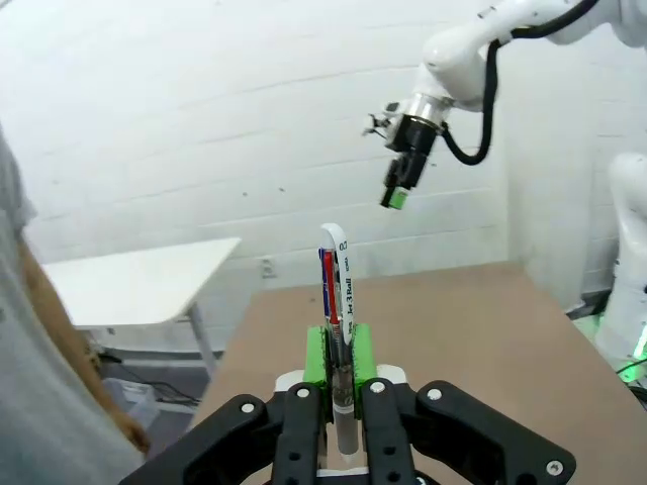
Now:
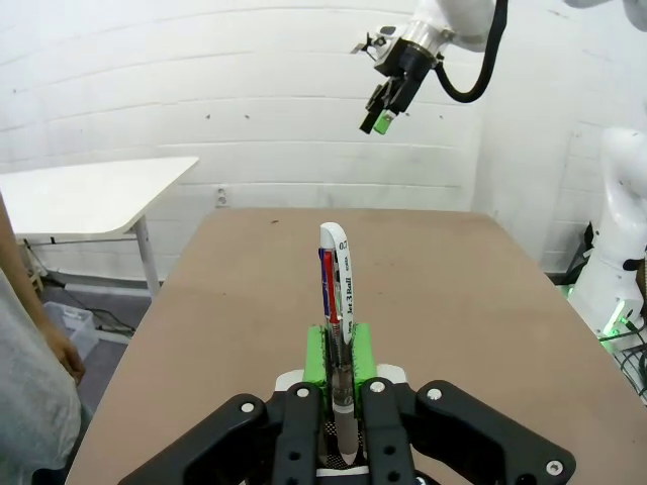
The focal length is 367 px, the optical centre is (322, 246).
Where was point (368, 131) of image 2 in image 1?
[387, 207]
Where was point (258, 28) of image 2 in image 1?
[278, 104]
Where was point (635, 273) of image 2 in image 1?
out of view
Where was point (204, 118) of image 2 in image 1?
[241, 196]
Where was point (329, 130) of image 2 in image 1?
[360, 193]
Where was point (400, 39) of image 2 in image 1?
[404, 115]
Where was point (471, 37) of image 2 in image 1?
[469, 100]
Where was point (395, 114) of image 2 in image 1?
[408, 190]
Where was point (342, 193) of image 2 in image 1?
[381, 251]
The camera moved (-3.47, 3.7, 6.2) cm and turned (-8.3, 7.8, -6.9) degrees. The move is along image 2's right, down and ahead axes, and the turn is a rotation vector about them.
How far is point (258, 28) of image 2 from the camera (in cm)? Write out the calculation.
In image 1: (278, 104)
Lens distortion: too large to triangulate
Depth by eye: about 135.8 cm
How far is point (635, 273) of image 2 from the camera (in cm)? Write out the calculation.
In image 1: out of view, so can't triangulate
Depth by eye: about 50.8 cm
